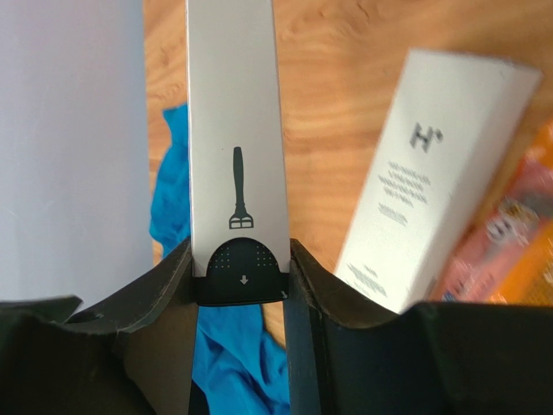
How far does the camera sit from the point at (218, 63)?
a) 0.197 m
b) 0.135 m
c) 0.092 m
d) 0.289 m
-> b
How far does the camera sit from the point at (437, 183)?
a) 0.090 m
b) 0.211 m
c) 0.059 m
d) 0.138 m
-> b
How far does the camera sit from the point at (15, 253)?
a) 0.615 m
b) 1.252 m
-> a
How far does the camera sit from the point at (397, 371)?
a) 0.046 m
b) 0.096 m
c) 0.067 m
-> a
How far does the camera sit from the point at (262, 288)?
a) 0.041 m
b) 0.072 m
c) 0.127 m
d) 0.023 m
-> c
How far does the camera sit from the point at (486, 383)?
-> 0.032 m
